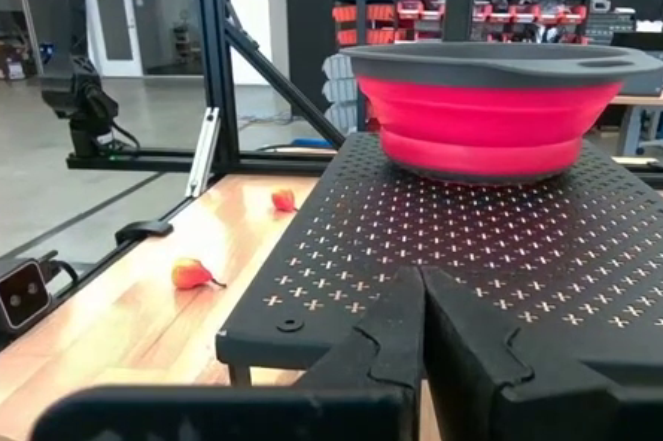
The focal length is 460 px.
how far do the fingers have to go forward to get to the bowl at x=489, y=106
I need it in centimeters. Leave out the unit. 18.3
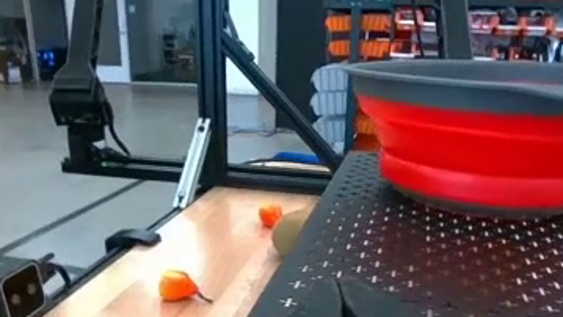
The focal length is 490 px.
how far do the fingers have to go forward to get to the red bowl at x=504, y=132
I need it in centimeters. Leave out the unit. 17.5
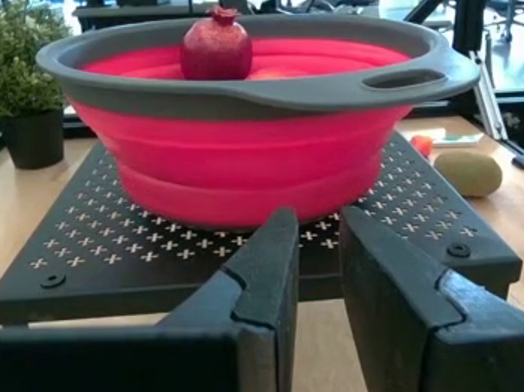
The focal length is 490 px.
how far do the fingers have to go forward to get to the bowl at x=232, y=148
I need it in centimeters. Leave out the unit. 7.5
